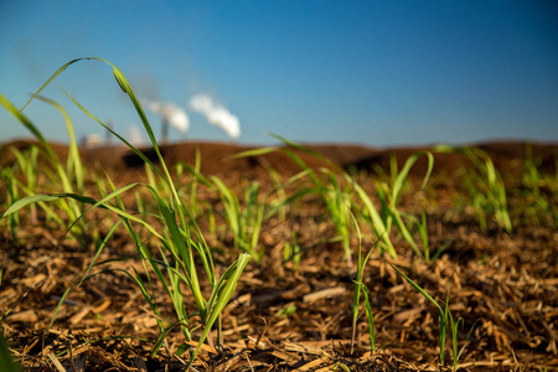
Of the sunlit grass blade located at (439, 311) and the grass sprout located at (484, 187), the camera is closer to the sunlit grass blade.
